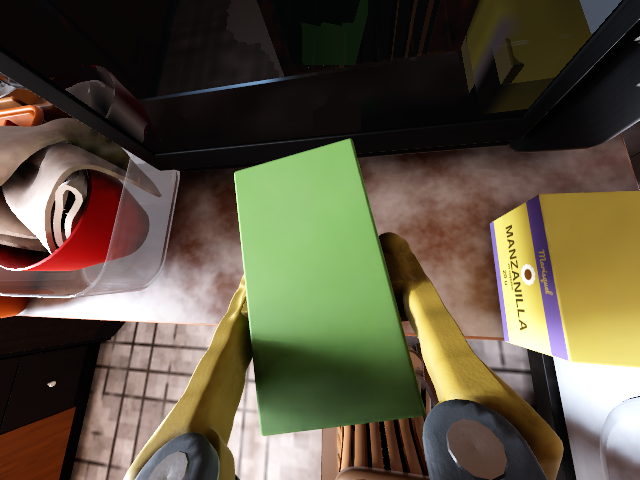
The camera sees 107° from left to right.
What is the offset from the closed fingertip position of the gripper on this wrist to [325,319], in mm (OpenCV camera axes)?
(-1, 12, -46)

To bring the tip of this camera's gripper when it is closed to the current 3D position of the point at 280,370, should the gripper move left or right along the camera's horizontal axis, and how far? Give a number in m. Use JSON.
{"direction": "left", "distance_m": 0.018}

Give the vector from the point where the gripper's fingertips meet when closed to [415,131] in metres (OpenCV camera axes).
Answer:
(0.073, -0.104, 0.052)

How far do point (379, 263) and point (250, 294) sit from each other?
0.054 m

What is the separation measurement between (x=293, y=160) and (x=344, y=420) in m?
0.104

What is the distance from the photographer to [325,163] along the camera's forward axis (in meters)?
0.104

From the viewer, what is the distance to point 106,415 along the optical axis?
3.982 feet

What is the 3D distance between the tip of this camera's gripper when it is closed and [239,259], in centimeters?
17.0

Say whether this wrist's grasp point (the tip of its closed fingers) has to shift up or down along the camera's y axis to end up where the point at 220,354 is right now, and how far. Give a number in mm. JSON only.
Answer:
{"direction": "down", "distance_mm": 23}

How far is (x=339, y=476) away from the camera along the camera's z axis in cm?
47.2

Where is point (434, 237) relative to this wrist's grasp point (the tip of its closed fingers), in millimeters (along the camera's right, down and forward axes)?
(114, -20, 105)

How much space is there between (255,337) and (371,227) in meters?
0.063

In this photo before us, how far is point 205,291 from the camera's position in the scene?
10.71 inches

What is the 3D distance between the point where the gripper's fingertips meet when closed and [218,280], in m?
0.186

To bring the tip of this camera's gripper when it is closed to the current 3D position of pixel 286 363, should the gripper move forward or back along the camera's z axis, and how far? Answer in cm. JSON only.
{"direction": "back", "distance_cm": 4.7}

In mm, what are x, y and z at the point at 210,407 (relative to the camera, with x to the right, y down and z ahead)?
(-32, 49, 69)

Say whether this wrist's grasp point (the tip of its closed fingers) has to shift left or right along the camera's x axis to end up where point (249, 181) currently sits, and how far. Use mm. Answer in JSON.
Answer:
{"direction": "left", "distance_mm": 36}

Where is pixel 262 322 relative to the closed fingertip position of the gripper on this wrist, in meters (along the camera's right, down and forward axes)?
(-0.026, 0.015, -0.041)

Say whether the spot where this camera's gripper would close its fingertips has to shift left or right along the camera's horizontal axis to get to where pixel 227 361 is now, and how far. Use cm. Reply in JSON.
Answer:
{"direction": "left", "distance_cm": 3.6}

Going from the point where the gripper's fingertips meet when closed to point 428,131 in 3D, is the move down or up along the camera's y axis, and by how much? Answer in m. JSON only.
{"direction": "up", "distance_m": 0.104}
